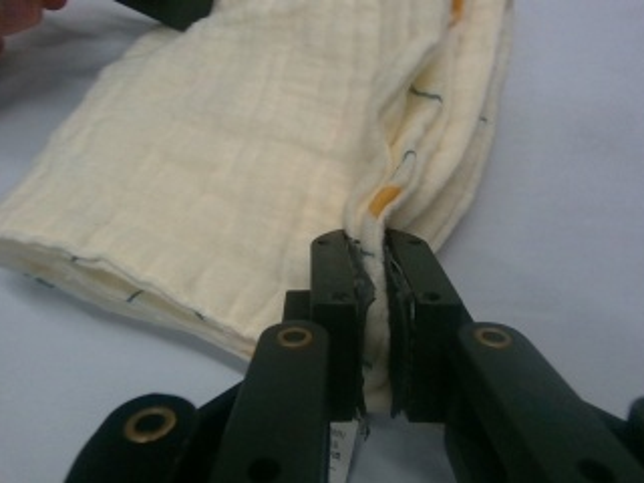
Operator: Which one's nearer, the point at (99, 61) or the point at (320, 25)?
Robot: The point at (320, 25)
Operator: Check which of the point at (254, 405) and the cloth at (234, 170) is farther from the camera.
Robot: The cloth at (234, 170)
Operator: Who is nearer to the camera, the point at (459, 47) or the point at (522, 453)?
Robot: The point at (522, 453)
Operator: Let me know the depth of the point at (415, 399).
Robot: Roughly 7.6 centimeters
Operator: Along the viewing direction, how far away is the point at (147, 339)?
Robot: Roughly 12.9 centimeters
Operator: In the actual world, the cloth at (234, 170) is how far from the point at (147, 339)?
Robot: Roughly 5.9 centimeters
